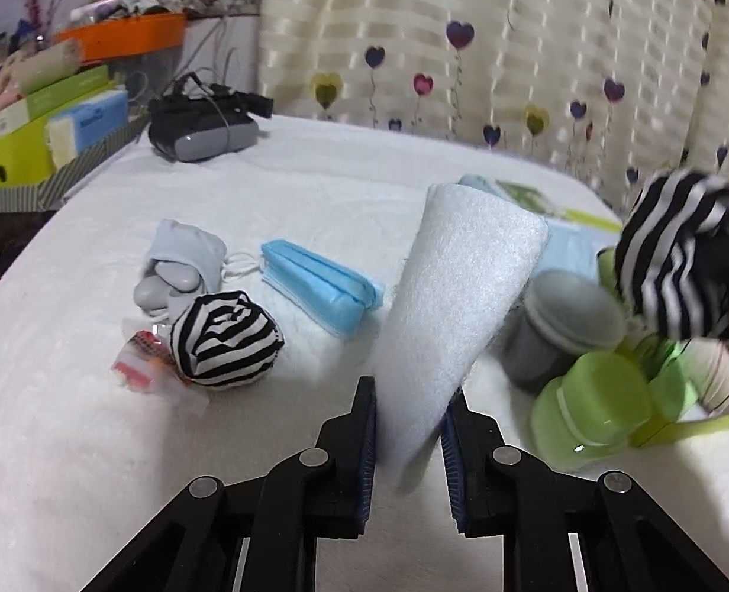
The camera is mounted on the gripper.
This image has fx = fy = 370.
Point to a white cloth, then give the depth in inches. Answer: (454, 297), 3.8 inches
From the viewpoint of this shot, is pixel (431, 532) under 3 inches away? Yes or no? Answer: No.
